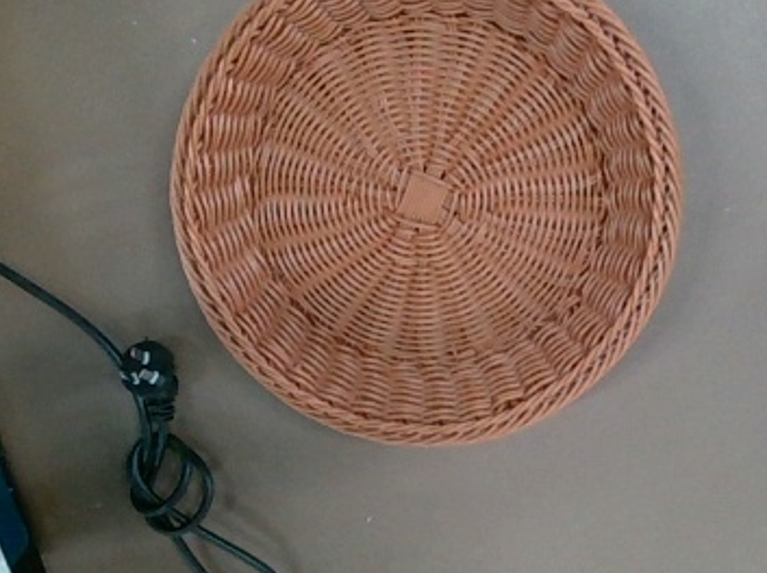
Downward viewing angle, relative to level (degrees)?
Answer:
roughly 75°
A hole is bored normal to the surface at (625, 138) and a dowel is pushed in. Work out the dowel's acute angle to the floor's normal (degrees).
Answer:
roughly 63°
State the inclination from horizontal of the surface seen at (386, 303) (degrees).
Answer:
roughly 2°
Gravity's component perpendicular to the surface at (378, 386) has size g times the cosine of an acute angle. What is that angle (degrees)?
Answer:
roughly 55°
